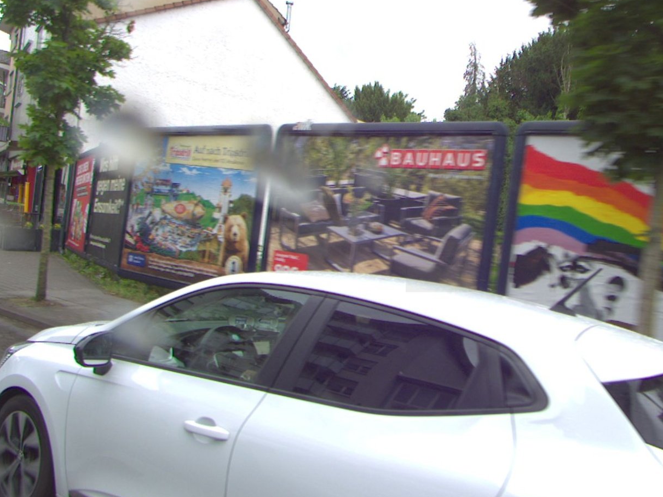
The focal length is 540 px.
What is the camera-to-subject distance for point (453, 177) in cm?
681

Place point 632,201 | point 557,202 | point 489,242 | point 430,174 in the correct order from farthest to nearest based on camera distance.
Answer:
point 430,174, point 489,242, point 557,202, point 632,201

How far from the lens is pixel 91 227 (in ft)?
47.7

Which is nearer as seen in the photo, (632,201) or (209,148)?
(632,201)

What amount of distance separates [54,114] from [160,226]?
2.39m

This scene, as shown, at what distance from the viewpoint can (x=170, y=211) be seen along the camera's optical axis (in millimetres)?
10396

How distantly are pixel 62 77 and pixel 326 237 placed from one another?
15.4 feet

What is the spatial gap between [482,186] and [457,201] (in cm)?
38

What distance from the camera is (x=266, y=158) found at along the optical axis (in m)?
8.82

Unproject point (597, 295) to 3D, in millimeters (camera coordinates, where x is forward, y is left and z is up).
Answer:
(5658, -2944, -499)

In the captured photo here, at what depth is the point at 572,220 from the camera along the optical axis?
19.2ft

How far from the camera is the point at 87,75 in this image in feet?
30.2

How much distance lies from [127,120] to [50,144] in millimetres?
11095

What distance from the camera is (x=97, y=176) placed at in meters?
14.7

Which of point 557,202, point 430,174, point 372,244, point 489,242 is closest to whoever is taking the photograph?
point 557,202

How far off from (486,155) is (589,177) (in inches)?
49.9

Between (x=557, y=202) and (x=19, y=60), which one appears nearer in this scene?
(x=557, y=202)

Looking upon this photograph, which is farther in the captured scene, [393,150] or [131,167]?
[131,167]

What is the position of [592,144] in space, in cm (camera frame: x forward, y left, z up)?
(394, -200, 78)

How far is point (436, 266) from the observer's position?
688 centimetres

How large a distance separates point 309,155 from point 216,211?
217 centimetres

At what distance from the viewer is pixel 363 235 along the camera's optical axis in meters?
7.62

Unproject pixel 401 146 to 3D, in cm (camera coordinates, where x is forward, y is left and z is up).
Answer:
(731, -96, 133)
